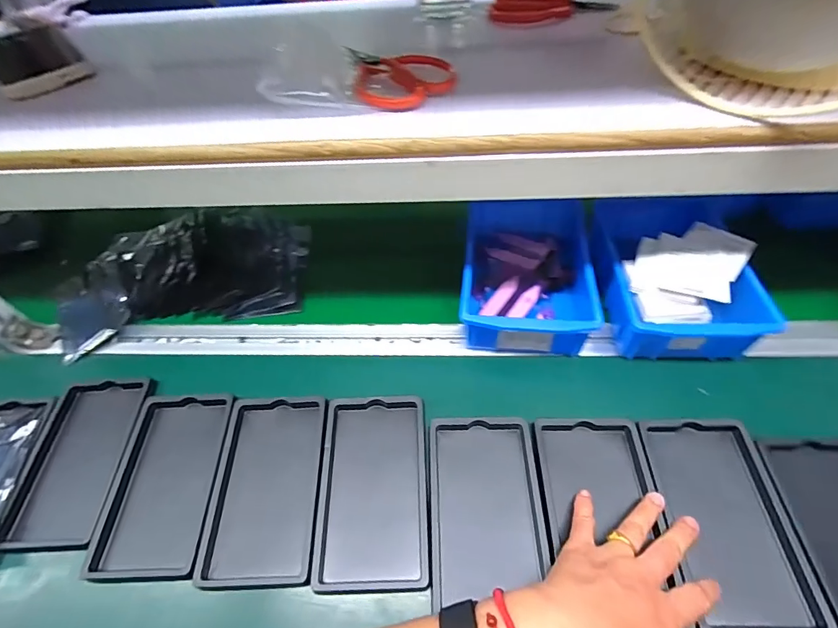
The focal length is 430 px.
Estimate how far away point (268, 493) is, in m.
0.372
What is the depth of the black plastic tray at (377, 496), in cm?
38.1
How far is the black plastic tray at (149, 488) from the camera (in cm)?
39.8
